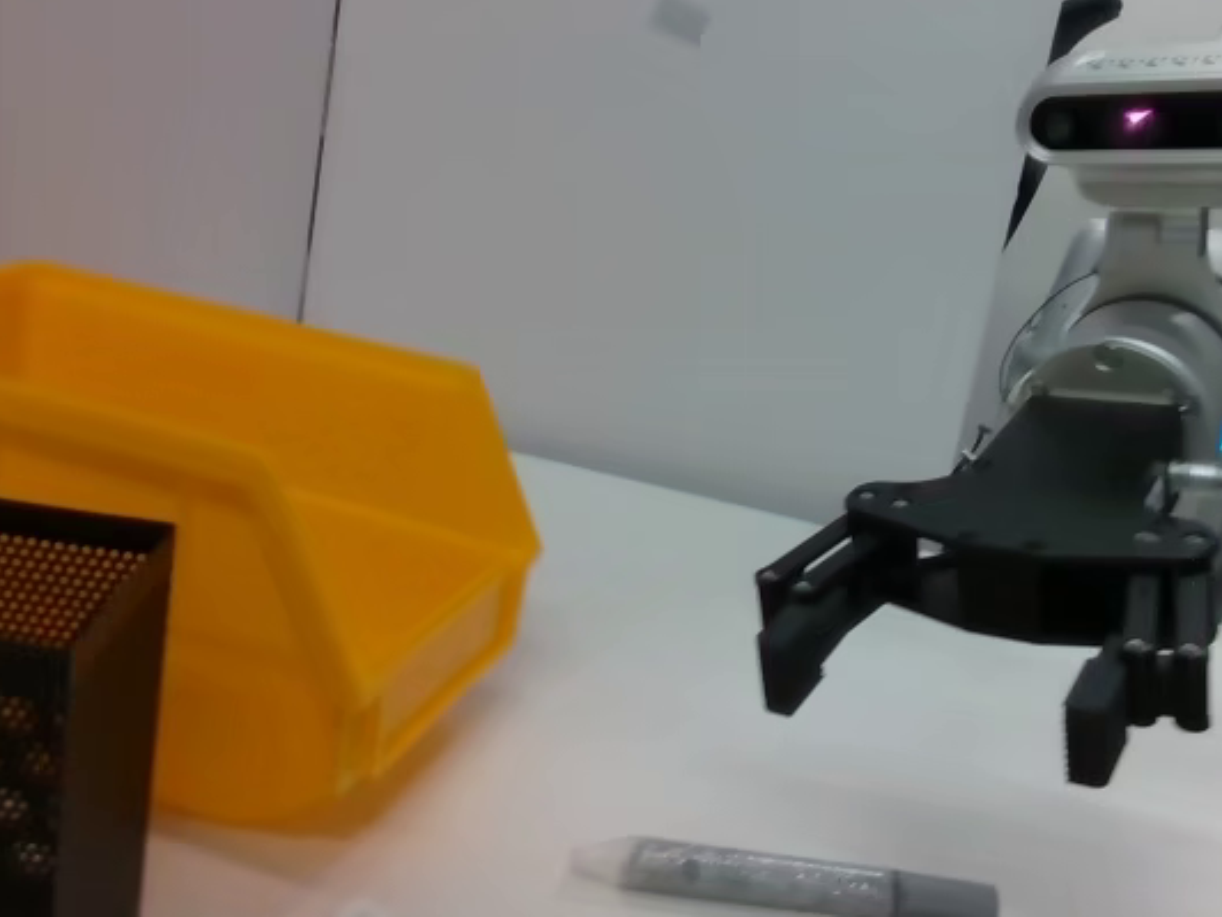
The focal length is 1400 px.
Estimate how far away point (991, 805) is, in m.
0.51
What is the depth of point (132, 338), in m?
0.52
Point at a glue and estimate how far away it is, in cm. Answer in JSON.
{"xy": [782, 874], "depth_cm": 42.2}
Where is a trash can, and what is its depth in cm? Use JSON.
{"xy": [242, 552], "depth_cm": 38.0}
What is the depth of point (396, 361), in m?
0.50
